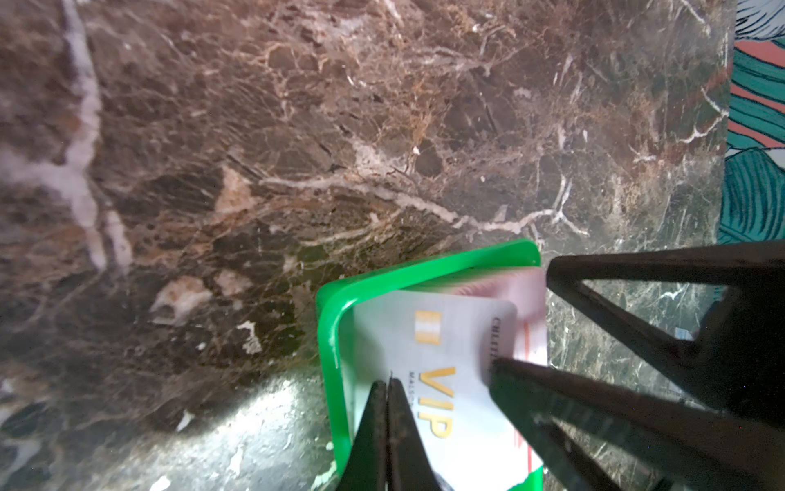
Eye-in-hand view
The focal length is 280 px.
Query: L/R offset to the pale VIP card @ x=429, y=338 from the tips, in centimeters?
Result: 1.7 cm to the right, approximately.
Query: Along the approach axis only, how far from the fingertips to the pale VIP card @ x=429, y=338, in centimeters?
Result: Still 0.9 cm.
